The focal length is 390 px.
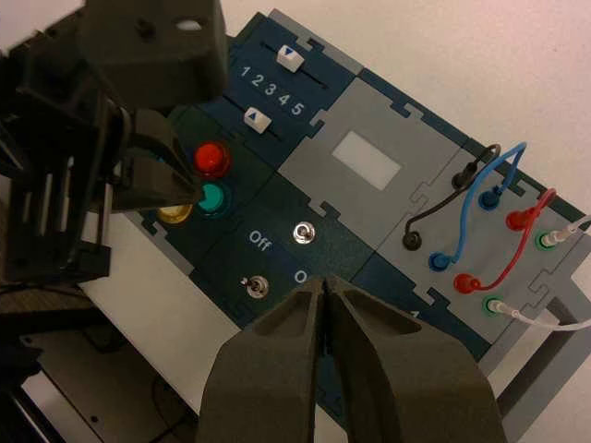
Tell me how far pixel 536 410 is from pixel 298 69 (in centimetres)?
31.3

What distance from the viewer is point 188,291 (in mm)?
395

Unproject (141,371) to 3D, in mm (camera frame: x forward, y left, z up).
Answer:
(653, 254, -249)

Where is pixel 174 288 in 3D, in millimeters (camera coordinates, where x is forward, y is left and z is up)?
(399, 122, -68)

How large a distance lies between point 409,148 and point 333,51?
0.104 m

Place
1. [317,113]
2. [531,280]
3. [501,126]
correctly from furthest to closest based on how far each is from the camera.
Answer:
[501,126]
[317,113]
[531,280]

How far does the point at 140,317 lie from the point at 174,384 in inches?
2.93

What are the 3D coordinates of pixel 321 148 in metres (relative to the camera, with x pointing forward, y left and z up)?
(0.308, -0.021, 0.058)

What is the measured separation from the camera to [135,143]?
0.227 metres

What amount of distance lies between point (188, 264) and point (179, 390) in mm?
150

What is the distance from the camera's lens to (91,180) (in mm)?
194

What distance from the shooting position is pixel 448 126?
291 millimetres

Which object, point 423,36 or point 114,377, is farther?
point 114,377

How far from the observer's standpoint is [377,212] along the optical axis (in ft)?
0.954

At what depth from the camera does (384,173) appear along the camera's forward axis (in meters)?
0.295

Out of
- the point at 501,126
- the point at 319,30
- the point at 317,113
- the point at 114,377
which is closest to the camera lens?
the point at 317,113

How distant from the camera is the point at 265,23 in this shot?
0.336m

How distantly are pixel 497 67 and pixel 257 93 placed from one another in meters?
0.237

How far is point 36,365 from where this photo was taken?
1.446 ft

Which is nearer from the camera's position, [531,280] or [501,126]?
[531,280]

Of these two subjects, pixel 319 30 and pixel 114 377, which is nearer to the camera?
pixel 319 30

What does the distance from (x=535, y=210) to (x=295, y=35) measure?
230 millimetres

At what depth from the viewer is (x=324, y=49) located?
32.2 cm
